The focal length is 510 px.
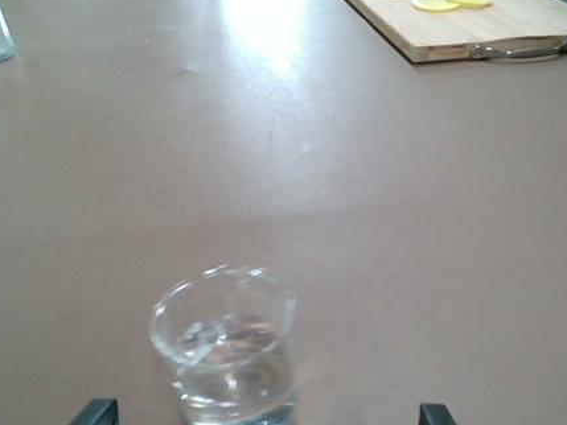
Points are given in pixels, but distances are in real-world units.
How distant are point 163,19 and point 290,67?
0.270 meters

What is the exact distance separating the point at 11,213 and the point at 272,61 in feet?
1.020

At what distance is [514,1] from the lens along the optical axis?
632 mm

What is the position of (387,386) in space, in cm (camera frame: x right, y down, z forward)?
(4.4, 7.3, 21.2)

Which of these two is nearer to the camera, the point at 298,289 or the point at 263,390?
the point at 263,390

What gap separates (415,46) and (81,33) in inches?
16.82

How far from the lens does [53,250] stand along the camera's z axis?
11.96 inches

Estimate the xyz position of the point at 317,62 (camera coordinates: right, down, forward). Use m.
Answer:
(0.036, -0.156, 0.536)

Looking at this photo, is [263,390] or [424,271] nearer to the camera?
[263,390]

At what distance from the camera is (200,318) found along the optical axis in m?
0.237

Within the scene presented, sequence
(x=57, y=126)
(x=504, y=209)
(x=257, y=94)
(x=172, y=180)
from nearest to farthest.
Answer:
1. (x=504, y=209)
2. (x=172, y=180)
3. (x=57, y=126)
4. (x=257, y=94)

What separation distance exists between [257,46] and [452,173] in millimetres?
329

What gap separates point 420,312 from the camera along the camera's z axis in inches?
9.65

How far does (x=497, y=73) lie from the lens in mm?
489

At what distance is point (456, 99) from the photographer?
0.443 meters

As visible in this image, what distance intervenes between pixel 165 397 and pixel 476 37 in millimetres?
474

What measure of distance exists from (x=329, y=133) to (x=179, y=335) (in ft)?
0.748

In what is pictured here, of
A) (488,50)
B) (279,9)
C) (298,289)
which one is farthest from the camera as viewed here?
(279,9)

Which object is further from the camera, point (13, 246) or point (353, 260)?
point (13, 246)

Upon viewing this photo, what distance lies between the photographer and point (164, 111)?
0.458 meters

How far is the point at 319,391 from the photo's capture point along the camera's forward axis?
8.37 inches

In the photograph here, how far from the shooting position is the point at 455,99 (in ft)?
1.454

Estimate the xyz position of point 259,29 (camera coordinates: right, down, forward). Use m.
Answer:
(-0.029, -0.228, 0.645)
